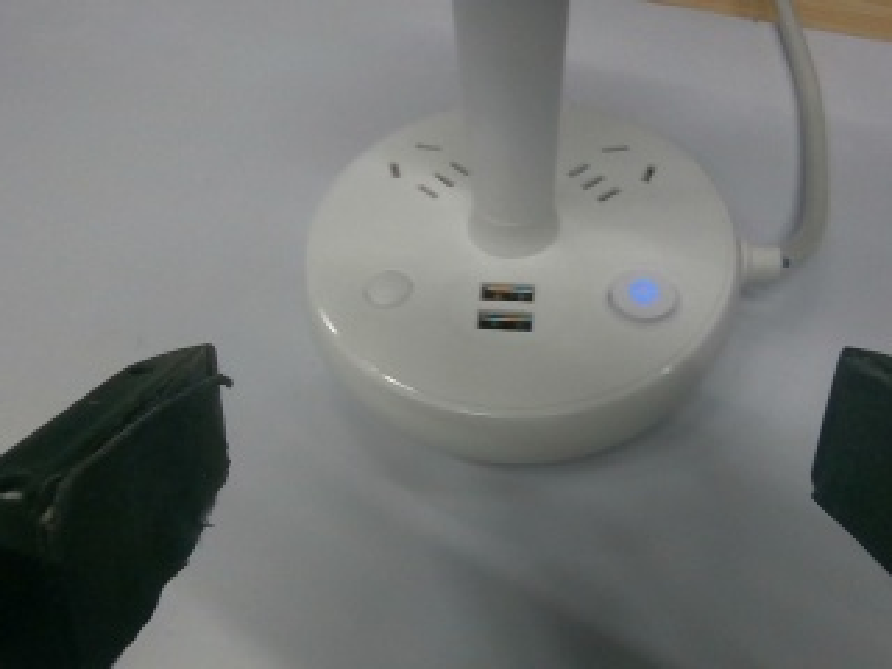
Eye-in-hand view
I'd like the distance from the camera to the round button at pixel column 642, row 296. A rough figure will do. about 15 centimeters
